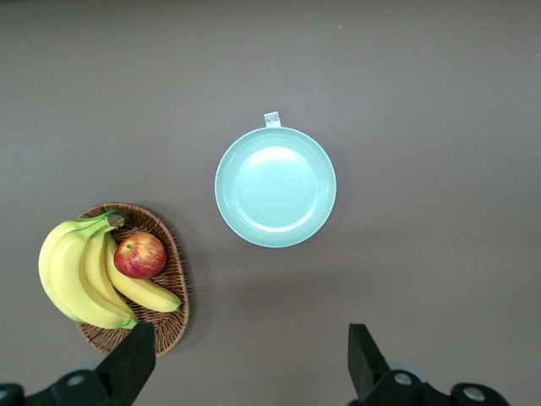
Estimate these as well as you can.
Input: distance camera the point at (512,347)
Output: Somewhere near 22.5 in.
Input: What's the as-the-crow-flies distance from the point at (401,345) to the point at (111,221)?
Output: I get 20.9 in.
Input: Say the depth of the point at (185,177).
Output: Depth: 22.0 in.
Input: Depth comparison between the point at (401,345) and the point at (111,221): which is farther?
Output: I'd go with the point at (401,345).
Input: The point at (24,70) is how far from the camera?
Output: It's 21.7 in away.
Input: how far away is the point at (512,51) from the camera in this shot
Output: Roughly 20.5 in from the viewpoint.
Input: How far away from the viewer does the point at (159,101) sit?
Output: The point at (159,101) sits about 21.6 in away.
